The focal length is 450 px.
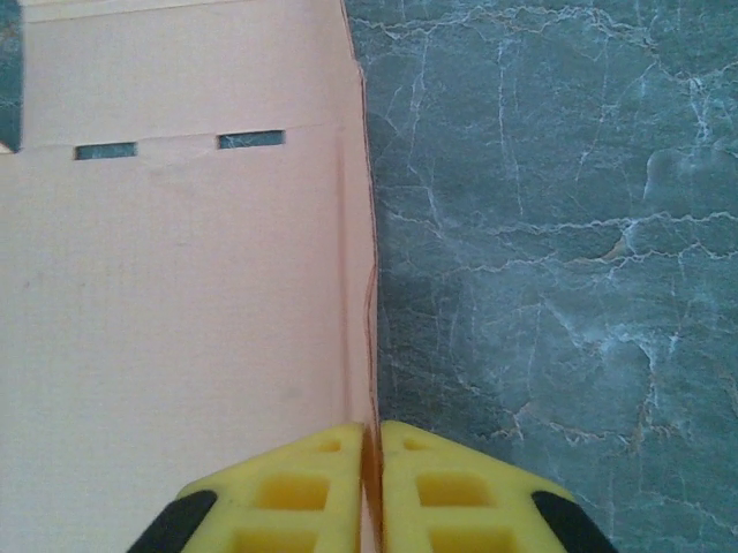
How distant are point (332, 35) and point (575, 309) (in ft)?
0.345

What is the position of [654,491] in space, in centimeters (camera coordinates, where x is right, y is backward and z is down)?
(7.3, -11.6, 5.7)

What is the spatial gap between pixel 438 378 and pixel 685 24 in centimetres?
12.1

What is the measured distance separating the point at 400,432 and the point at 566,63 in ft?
0.364

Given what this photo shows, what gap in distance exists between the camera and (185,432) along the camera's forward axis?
125 mm

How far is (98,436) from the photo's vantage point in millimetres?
127

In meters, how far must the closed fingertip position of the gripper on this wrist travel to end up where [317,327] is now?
0.041

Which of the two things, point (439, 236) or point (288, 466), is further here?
point (439, 236)

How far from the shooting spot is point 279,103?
13.2cm

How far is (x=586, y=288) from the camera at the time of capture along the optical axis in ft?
0.398

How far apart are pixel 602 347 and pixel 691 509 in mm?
46

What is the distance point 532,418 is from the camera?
0.119 metres

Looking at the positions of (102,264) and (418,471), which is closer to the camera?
(418,471)

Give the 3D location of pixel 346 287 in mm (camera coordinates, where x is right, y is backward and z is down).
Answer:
(-8, -126, 4)

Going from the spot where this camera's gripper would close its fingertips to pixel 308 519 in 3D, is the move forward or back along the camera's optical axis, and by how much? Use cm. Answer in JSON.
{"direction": "back", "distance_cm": 3.5}

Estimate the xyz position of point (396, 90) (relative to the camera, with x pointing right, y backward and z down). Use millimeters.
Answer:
(6, -130, -53)

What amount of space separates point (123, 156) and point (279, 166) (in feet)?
0.159

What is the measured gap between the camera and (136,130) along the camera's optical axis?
13.5 cm

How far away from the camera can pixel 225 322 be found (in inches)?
5.01

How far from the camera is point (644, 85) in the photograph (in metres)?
0.125

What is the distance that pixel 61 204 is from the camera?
0.135 metres

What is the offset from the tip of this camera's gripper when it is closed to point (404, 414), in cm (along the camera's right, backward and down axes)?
(0.8, -2.9, 0.3)

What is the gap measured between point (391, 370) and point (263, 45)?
0.103m

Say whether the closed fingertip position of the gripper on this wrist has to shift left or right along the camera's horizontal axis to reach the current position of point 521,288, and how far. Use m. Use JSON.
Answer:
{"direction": "right", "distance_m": 0.040}

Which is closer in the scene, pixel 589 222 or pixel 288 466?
pixel 288 466
